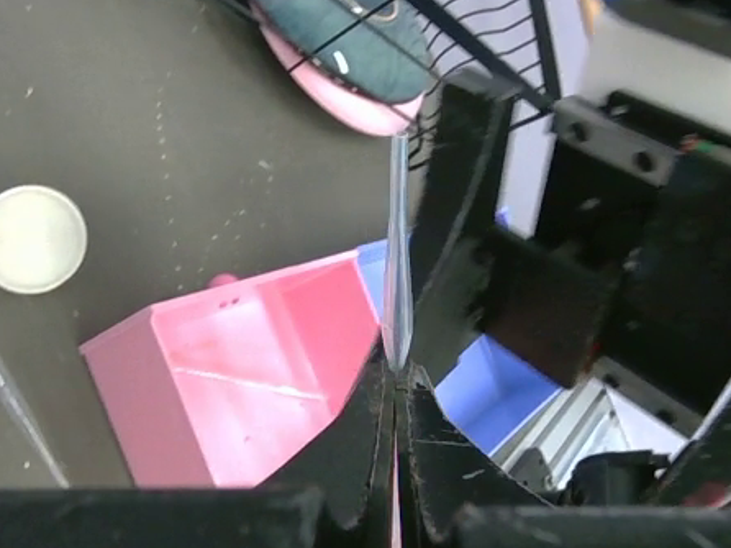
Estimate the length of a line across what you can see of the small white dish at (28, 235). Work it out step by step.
Real span ≈ 5.3 cm
Edges: (29, 186), (29, 294)
Apparent span = 294 − 186 = 108 px
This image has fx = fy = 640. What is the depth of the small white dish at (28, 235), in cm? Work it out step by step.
Depth = focal length × real span ÷ apparent span = 640 × 5.3 ÷ 108 = 31.4 cm
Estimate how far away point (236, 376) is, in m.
0.390
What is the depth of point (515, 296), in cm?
21.1
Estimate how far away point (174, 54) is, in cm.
43.3
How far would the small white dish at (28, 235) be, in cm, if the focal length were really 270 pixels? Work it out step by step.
Depth = focal length × real span ÷ apparent span = 270 × 5.3 ÷ 108 = 13.2 cm
